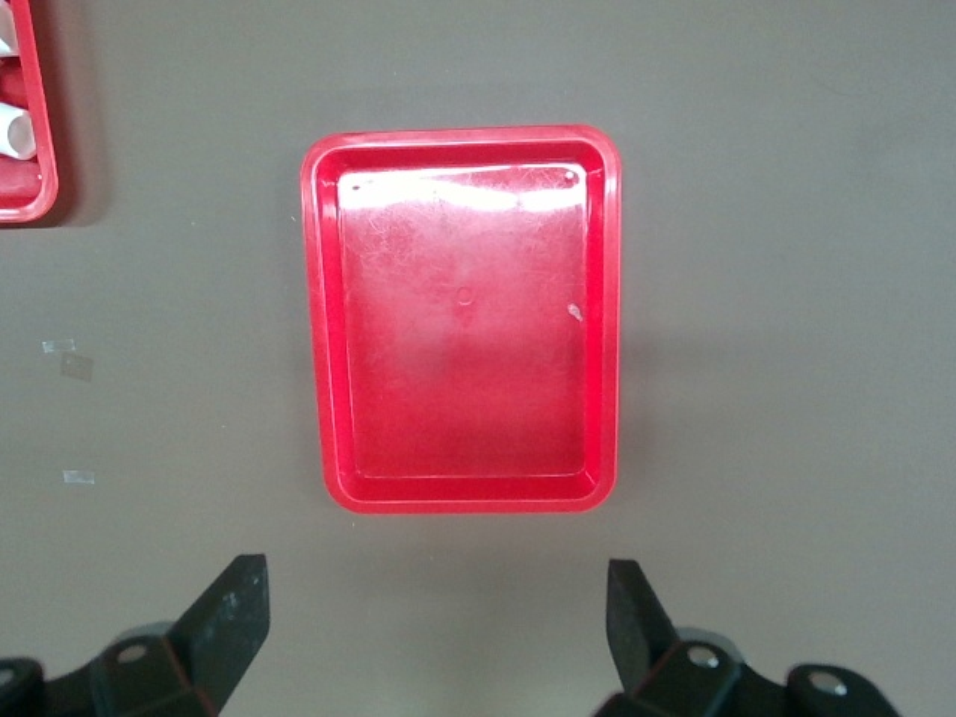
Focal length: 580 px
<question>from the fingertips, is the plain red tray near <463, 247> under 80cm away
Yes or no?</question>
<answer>Yes</answer>
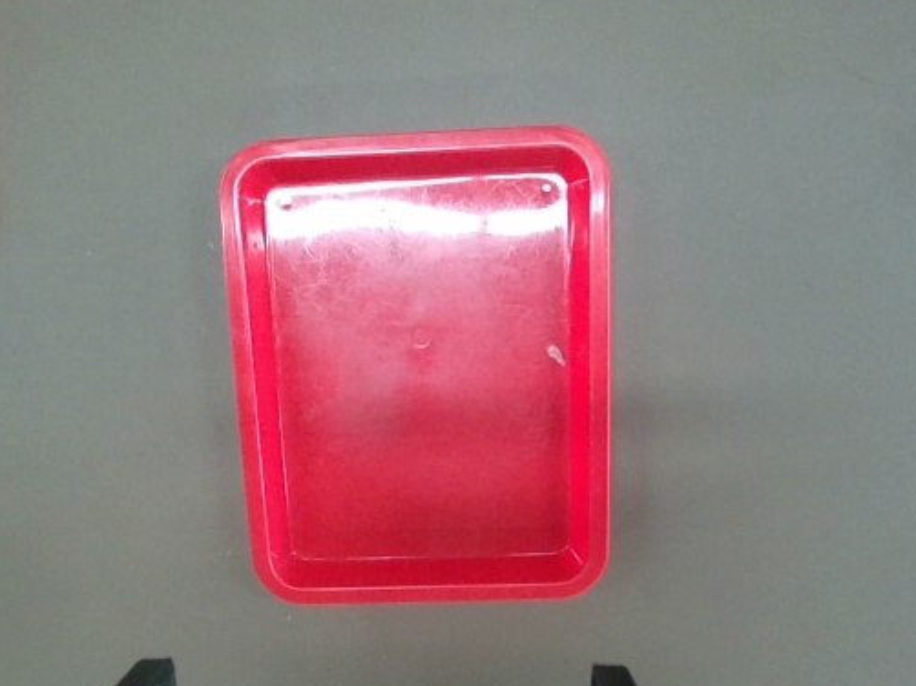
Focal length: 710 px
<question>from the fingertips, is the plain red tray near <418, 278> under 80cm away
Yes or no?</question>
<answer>Yes</answer>
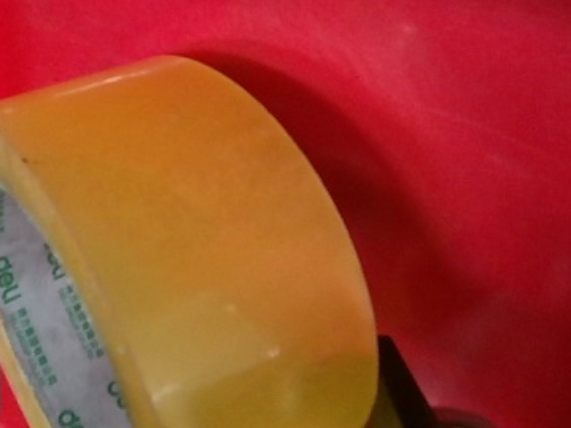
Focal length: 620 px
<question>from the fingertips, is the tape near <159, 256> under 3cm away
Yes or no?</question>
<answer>No</answer>
